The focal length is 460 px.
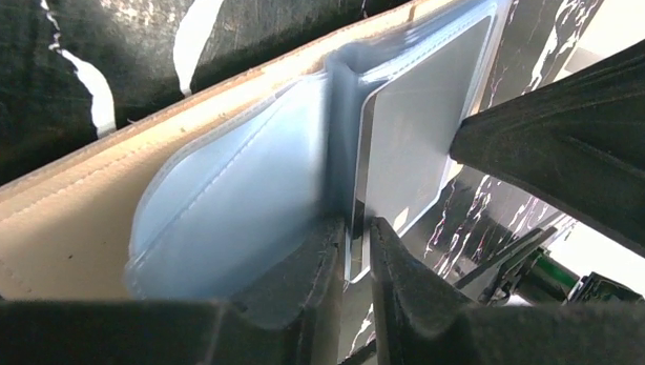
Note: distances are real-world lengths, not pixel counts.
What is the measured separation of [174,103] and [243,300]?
0.129 feet

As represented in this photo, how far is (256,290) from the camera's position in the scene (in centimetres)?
8.6

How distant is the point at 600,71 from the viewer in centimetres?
13.5

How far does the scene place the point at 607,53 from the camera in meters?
0.24

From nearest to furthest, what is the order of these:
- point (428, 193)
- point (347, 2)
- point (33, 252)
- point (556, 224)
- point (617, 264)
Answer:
1. point (33, 252)
2. point (347, 2)
3. point (428, 193)
4. point (556, 224)
5. point (617, 264)

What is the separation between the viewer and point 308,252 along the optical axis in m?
0.11

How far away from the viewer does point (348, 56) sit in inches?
4.16

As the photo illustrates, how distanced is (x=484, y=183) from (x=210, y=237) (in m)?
0.20

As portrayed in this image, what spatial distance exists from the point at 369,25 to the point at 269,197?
1.92 inches

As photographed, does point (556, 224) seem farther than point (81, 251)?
Yes

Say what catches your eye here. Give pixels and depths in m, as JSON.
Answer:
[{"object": "credit card", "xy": [415, 122], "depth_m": 0.130}]

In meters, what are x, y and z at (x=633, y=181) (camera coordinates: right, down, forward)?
(0.101, 0.000, 0.138)

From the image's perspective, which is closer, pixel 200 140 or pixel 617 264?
pixel 200 140

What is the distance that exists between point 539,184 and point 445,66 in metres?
0.06

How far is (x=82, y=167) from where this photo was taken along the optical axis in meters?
0.08

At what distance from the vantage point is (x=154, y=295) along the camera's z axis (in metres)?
0.11

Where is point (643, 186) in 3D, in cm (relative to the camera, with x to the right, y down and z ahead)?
(10.4, 0.1, 13.8)

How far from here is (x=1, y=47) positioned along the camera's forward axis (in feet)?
0.22
